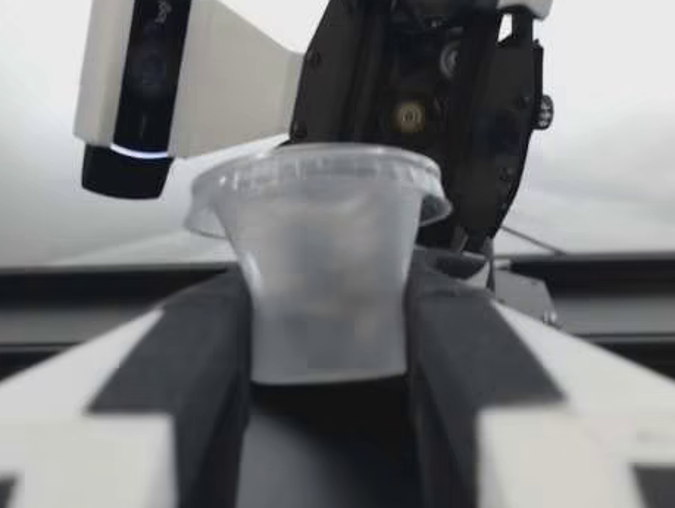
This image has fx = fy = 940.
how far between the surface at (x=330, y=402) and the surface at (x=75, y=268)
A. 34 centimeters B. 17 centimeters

A

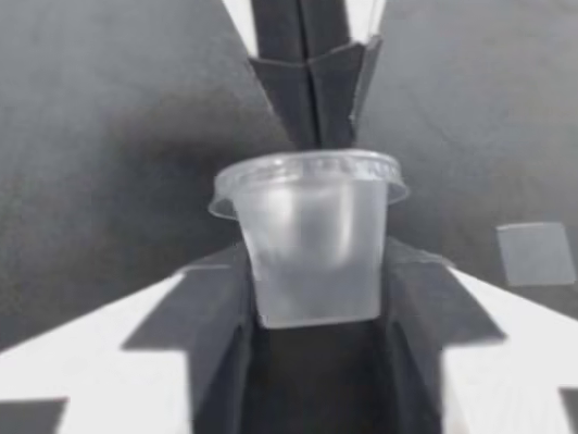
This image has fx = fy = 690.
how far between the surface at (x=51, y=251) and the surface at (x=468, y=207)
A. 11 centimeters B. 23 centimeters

A

